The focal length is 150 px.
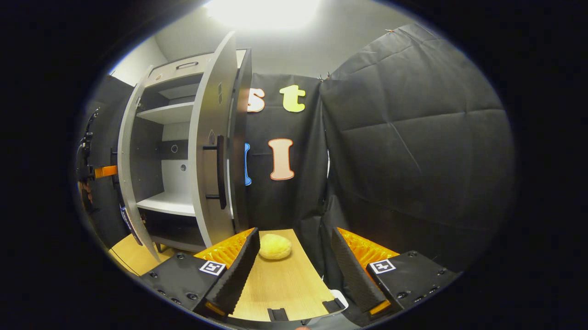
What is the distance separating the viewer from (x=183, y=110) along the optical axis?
1.331ft

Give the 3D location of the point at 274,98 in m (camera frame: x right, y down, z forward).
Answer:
(-0.140, -0.536, 0.896)

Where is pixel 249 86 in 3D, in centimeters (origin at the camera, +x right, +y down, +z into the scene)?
(-22.9, -47.4, 62.3)

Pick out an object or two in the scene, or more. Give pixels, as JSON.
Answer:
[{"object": "light wood table", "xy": [280, 284]}]

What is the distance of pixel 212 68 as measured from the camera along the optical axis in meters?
0.165

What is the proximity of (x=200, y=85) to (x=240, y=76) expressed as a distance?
0.297m

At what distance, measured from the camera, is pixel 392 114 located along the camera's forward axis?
0.414 metres

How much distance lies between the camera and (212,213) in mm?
230

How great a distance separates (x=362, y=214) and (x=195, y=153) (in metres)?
0.684

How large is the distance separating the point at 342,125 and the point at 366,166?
28.7 cm

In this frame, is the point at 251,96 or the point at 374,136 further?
the point at 251,96

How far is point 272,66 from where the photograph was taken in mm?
949

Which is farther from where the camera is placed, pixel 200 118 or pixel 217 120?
pixel 217 120

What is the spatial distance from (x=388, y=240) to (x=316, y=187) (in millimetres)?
570

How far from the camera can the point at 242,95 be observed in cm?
46.2

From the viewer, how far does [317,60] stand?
1.006m

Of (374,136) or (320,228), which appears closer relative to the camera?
(374,136)

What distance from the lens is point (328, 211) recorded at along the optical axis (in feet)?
2.782
